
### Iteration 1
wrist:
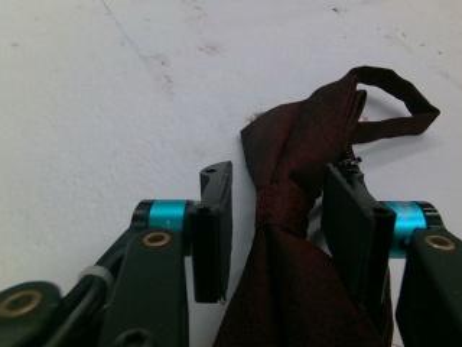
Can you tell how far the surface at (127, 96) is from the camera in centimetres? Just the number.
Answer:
16.4
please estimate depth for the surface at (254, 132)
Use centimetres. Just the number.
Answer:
13.5
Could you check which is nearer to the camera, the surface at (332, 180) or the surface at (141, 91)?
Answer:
surface at (332, 180)
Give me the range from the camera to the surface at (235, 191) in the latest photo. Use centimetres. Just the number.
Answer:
13.3
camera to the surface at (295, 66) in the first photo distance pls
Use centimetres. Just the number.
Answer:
19.7

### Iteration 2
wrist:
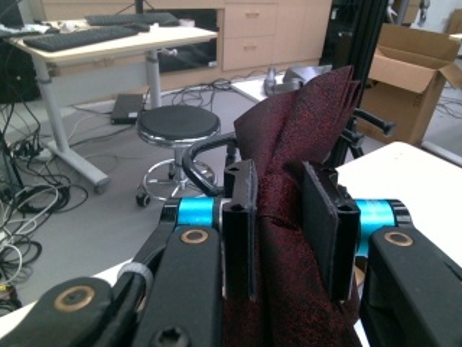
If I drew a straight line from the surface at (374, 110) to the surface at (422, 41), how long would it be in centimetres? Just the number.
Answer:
52.3
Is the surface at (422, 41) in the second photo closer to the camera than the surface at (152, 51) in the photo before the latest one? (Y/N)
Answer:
N
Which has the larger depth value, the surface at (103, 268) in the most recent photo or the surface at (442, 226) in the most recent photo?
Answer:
surface at (103, 268) in the most recent photo
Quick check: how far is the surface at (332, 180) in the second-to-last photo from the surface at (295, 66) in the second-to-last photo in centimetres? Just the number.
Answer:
12.6
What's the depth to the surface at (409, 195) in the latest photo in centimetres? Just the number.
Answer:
51.2
